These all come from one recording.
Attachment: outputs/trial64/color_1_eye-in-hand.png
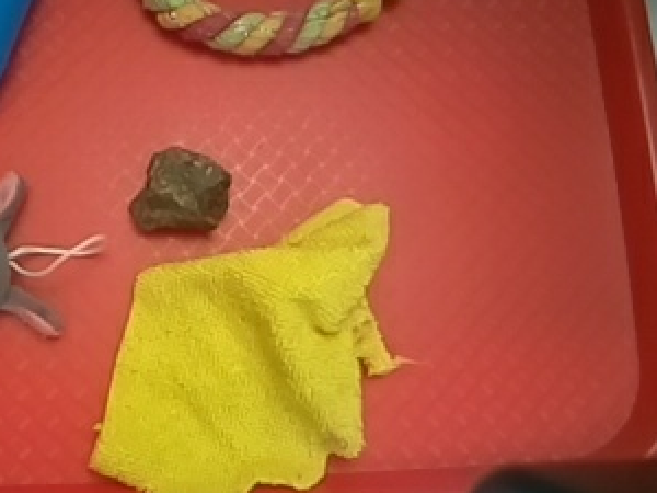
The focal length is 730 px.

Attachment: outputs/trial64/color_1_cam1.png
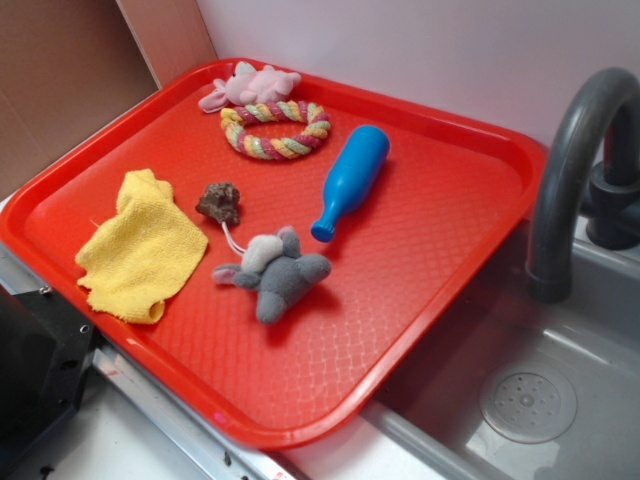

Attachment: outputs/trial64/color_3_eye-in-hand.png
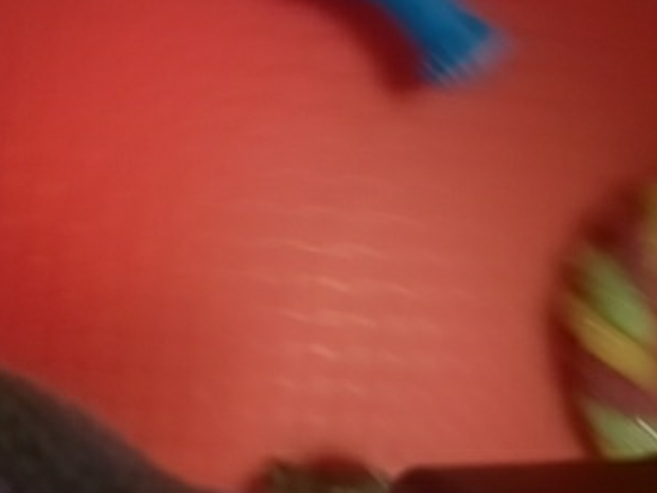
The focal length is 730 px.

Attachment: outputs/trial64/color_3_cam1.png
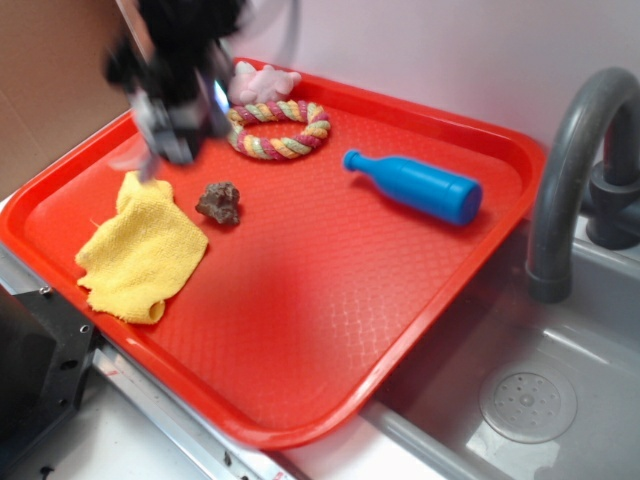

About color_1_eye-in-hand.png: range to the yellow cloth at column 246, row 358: 26.5 cm
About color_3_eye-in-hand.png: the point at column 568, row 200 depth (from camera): 17.0 cm
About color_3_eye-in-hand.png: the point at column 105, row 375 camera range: 15.2 cm
